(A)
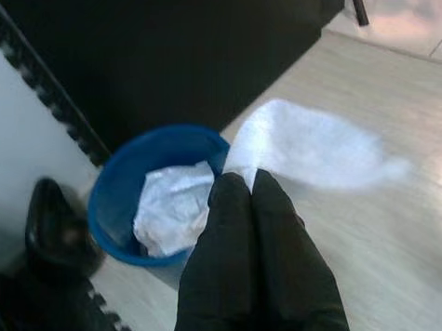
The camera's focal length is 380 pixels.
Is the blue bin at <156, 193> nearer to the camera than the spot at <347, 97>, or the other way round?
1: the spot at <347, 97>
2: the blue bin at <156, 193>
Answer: 2: the blue bin at <156, 193>
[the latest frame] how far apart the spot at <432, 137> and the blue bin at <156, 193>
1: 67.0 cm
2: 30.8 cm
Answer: 1: 67.0 cm
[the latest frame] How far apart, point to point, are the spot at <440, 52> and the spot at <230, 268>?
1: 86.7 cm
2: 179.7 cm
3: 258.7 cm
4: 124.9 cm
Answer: 4: 124.9 cm
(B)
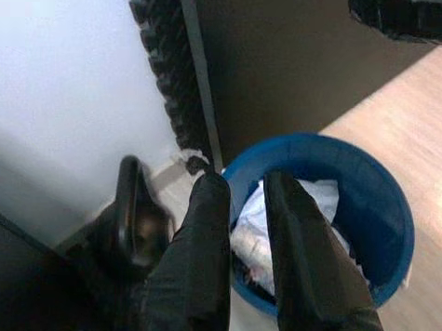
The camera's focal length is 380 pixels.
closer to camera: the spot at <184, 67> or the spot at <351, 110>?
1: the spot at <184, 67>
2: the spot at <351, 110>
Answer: 1: the spot at <184, 67>
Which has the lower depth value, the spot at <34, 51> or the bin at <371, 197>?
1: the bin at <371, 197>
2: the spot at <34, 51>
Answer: 2: the spot at <34, 51>
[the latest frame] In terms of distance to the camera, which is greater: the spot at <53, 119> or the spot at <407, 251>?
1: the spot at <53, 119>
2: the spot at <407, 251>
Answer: 1: the spot at <53, 119>
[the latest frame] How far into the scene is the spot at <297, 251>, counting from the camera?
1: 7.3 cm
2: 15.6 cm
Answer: 1: 7.3 cm
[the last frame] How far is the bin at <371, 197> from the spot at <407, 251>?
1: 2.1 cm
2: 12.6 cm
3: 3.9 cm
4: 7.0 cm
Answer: 2: 12.6 cm
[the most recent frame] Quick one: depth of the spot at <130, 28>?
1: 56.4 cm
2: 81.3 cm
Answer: 1: 56.4 cm
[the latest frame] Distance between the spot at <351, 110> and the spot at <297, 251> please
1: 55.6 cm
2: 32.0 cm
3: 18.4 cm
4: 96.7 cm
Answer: 4: 96.7 cm
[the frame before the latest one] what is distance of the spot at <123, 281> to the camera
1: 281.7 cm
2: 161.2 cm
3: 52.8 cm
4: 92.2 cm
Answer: 4: 92.2 cm
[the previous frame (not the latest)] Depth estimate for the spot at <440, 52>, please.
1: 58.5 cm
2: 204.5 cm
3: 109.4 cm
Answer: 3: 109.4 cm
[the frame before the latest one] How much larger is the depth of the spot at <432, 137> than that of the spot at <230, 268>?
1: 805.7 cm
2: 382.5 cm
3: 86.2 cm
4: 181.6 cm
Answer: 3: 86.2 cm
